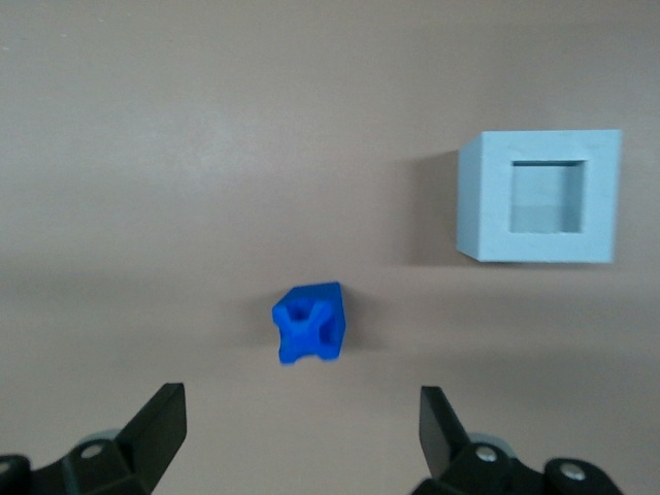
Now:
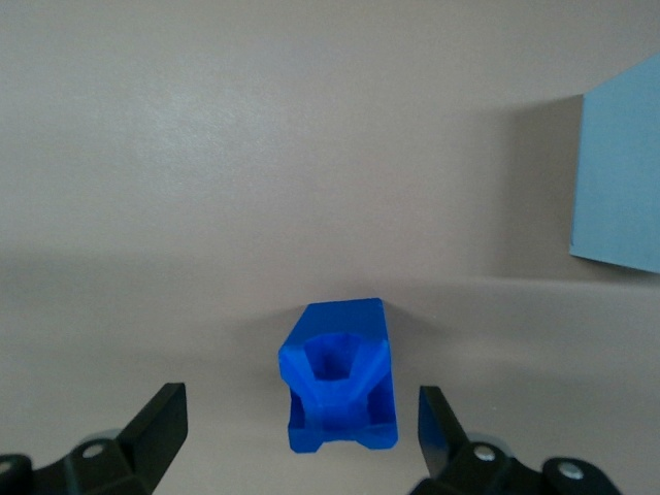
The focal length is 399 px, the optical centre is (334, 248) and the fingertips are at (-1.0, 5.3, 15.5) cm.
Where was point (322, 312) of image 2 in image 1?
[301, 291]
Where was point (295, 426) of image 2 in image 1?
[282, 350]
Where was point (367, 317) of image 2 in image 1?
[329, 292]
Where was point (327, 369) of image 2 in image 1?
[299, 317]
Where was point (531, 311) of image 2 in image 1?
[435, 288]
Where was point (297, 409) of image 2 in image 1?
[284, 342]
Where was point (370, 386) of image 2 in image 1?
[321, 323]
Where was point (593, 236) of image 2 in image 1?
[469, 239]
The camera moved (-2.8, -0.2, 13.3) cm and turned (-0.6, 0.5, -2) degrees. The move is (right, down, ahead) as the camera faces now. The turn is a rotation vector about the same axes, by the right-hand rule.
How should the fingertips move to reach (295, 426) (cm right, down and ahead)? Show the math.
Same point in image 1: (282, 350)
Lens distortion: small
Corrected for the turn = (282, 350) rotated by (0.6, -0.5, 2) degrees = (275, 344)
Disparity in y = 344 - 426 = -82 px
Pixels from centre = 344 - 248 = 96 px
Depth = (focal length · move down - pixels from centre · move ahead) / disparity = (399 · (-0.2) - 96 · 13.3) / (-82) = (-79.8 - 1276.8) / (-82) = -1356.6 / (-82) = 16.5 cm
Right of the camera = (x - centre x) · depth / focal length = (295 - 334) · 16.5 / 399 = -1.6 cm
Down from the camera = (y - centre y) · depth / focal length = (426 - 248) · 16.5 / 399 = 7.4 cm
Offset = (right, down, depth) - fingertips = (-1.6, 7.4, 16.5) - (-1.0, 5.3, 15.5) = (-0.6, 2.1, 1.0) cm
Between the fingers? no
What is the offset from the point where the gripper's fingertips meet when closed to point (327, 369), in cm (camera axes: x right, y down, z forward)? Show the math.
Same point in image 1: (299, 317)
Lens distortion: small
Corrected for the turn = (299, 317) rotated by (0.6, -0.5, 2) degrees = (293, 311)
Disparity in y = 311 - 369 = -58 px
Pixels from centre = 311 - 248 = 63 px
Depth = (focal length · move down - pixels from centre · move ahead) / disparity = (399 · (-0.2) - 63 · 13.3) / (-58) = (-79.8 - 837.9) / (-58) = -917.7 / (-58) = 15.8 cm
Right of the camera = (x - centre x) · depth / focal length = (327 - 334) · 15.8 / 399 = -0.3 cm
Down from the camera = (y - centre y) · depth / focal length = (369 - 248) · 15.8 / 399 = 4.8 cm
Offset = (right, down, depth) - fingertips = (-0.3, 4.8, 15.8) - (-1.0, 5.3, 15.5) = (0.7, -0.5, 0.3) cm
Between the fingers? yes
